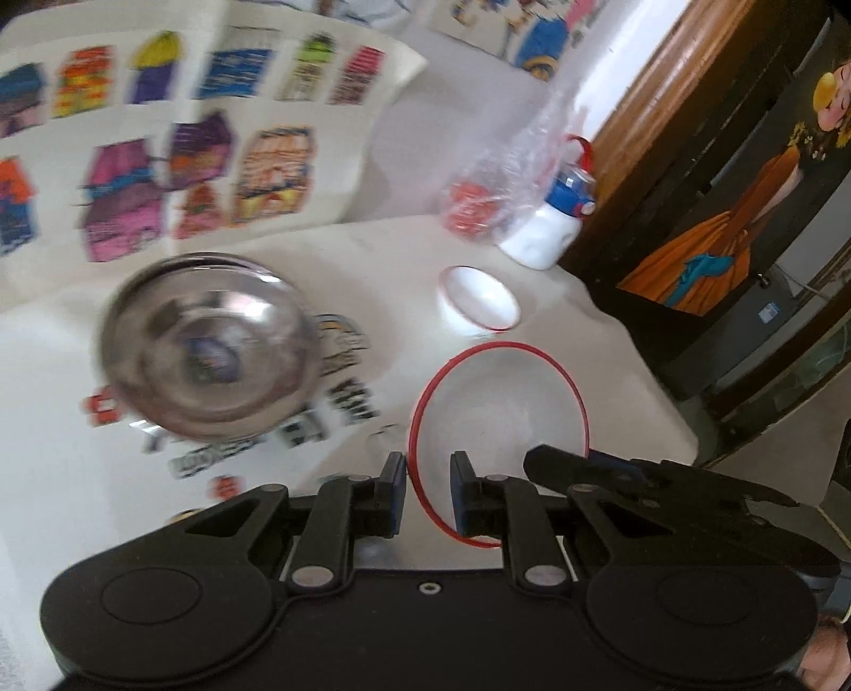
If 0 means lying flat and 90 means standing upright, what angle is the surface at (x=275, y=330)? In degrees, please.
32°

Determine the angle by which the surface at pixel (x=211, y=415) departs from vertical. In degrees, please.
56°

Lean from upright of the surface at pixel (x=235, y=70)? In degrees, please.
0°

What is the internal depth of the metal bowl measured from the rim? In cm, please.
2.4 cm

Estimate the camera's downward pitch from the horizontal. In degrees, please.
44°

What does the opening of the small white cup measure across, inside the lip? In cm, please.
8.1 cm

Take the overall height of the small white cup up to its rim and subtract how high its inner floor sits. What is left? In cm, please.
2.6 cm

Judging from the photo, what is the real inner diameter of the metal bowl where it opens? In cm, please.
14.9 cm

